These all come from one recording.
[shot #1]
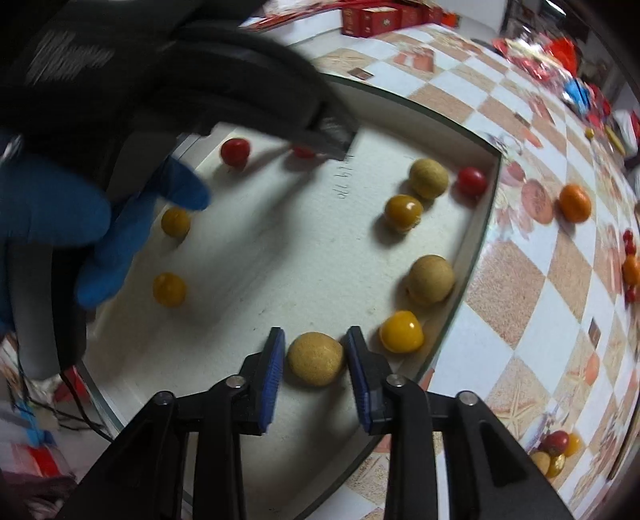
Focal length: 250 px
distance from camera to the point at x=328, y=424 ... 0.117 m.
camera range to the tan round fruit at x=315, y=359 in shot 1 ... 0.105 m.
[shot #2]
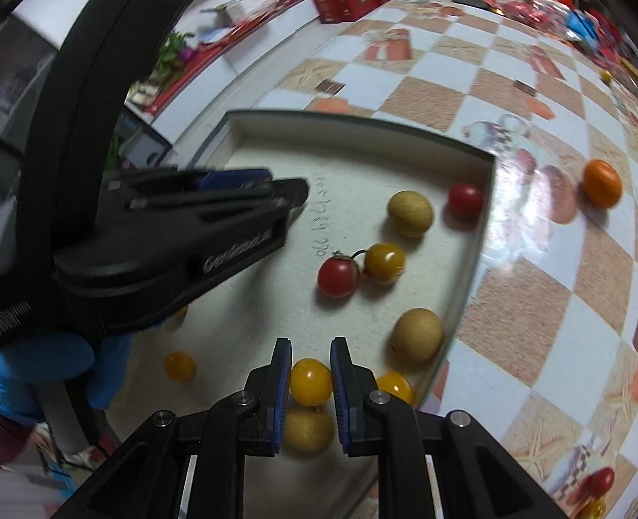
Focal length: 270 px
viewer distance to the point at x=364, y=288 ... 0.150 m.
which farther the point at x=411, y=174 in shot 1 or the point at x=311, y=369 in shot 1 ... The point at x=411, y=174 in shot 1.
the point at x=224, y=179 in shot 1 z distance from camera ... 0.165 m.
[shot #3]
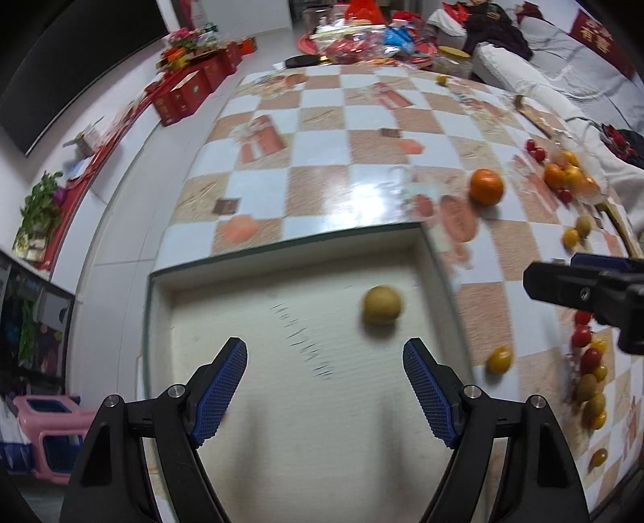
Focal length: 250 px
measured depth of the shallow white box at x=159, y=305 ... 0.166 m.
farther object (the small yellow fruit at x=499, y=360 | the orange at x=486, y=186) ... The orange.
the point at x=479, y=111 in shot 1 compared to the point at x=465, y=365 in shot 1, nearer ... The point at x=465, y=365 in shot 1.
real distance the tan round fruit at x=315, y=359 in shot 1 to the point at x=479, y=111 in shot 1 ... 0.283 m.
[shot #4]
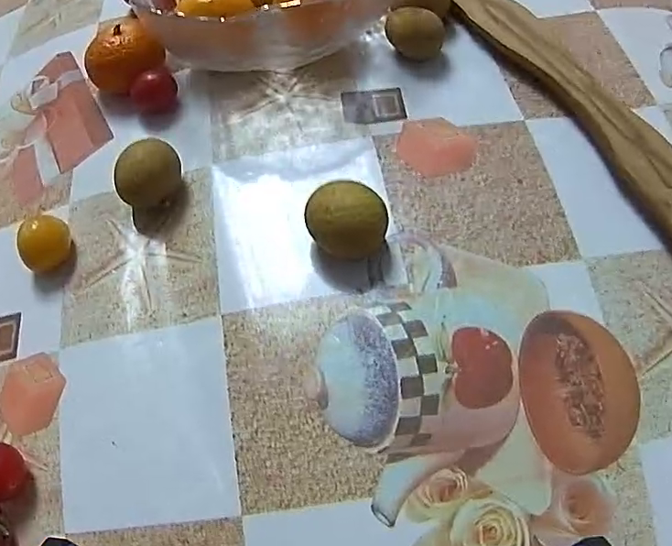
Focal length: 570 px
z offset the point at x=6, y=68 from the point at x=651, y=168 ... 0.091 m.
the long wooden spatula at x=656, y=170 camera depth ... 0.186 m.
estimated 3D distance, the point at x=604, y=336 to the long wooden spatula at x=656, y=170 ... 0.070 m.
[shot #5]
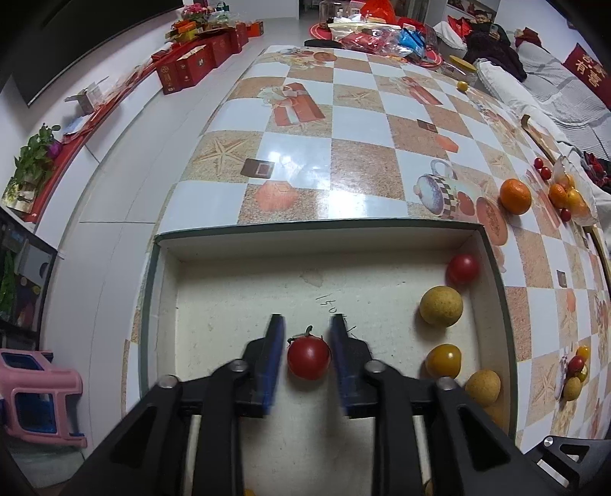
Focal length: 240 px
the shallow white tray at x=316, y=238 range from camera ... 0.131 m.
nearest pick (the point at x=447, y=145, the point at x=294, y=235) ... The point at x=294, y=235.
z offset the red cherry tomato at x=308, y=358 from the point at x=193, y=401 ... 0.042 m.
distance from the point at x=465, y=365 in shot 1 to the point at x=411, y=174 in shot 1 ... 0.122 m.
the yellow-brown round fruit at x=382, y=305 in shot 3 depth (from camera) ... 0.149 m.
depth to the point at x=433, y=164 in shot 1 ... 0.127 m.
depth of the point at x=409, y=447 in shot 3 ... 0.130 m.
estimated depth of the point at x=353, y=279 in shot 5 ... 0.141 m.
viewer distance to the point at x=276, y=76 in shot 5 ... 0.247 m.
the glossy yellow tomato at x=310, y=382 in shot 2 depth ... 0.120 m.
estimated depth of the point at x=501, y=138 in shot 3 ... 0.250 m.
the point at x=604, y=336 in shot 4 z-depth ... 0.171 m.
